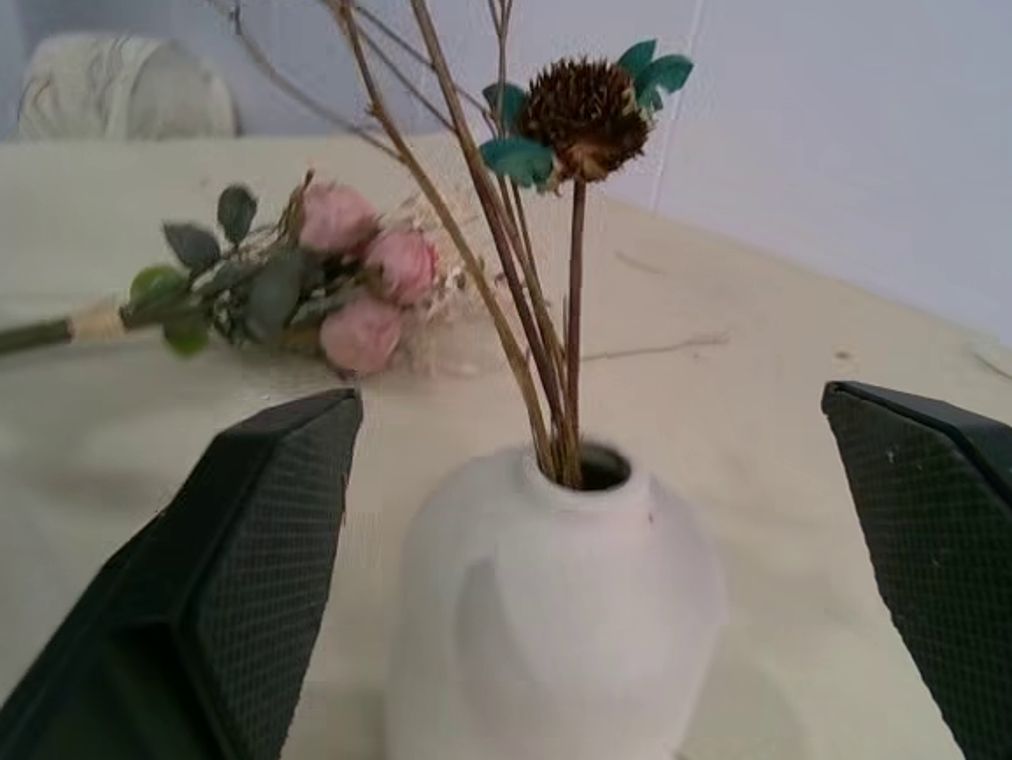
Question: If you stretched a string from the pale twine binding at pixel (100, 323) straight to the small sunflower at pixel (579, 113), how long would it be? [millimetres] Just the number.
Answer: 268

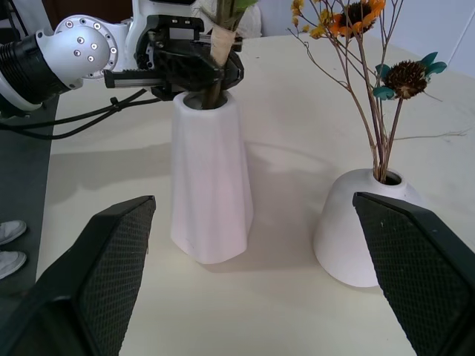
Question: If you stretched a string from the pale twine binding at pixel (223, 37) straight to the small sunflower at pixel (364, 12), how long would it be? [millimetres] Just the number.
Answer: 90

